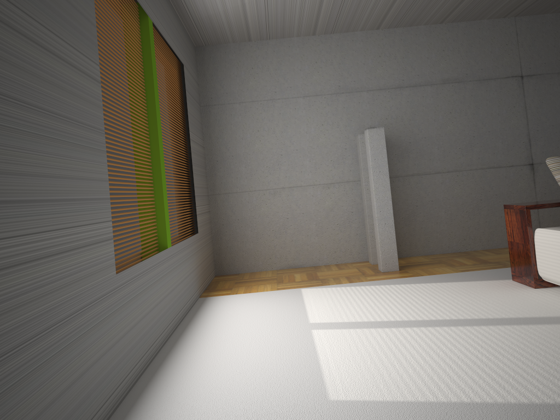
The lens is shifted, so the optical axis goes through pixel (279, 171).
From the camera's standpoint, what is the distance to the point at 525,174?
6601mm

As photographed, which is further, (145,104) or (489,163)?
(489,163)

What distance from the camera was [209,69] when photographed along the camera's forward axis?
6.64 metres

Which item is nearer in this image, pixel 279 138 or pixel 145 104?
pixel 145 104

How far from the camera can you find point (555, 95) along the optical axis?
21.8 ft

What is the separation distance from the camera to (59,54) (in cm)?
220

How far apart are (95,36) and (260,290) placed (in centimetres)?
334

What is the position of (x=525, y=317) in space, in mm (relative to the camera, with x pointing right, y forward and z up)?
(1712, 3374, -1020)

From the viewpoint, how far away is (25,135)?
5.99ft

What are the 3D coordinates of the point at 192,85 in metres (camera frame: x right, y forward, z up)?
(-1.10, 6.09, 1.09)

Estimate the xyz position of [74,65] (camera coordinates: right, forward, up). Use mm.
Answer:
(-1003, 2362, 515)

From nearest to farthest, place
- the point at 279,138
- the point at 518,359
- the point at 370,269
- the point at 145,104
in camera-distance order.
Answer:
the point at 518,359, the point at 145,104, the point at 370,269, the point at 279,138

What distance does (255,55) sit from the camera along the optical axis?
6.65 metres

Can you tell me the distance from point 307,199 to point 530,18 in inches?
157

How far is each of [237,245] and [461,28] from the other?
4.29 m

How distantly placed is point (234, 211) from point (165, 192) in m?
2.57

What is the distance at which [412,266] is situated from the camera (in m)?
5.79

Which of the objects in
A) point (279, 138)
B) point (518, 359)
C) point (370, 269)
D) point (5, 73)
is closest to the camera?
point (5, 73)

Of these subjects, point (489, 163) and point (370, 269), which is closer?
point (370, 269)

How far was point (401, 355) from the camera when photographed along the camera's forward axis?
2.86 metres

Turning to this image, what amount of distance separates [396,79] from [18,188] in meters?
5.69

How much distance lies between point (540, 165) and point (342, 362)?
5.08 metres

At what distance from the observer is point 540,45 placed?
6.69 meters
